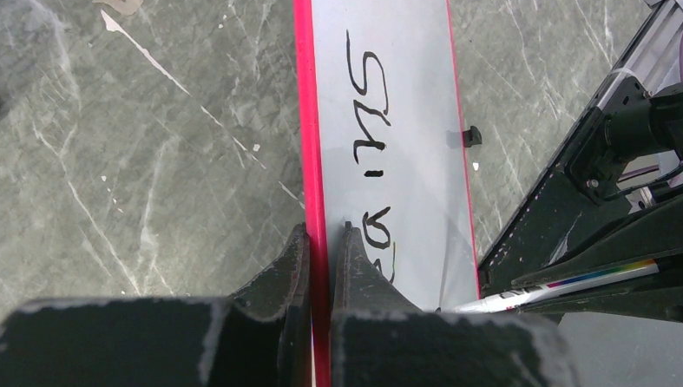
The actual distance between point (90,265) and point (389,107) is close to 26.8 centimeters.
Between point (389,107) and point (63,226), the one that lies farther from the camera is point (63,226).
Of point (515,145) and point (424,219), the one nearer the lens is point (424,219).
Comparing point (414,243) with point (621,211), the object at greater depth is point (621,211).
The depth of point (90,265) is 30.0 centimeters.
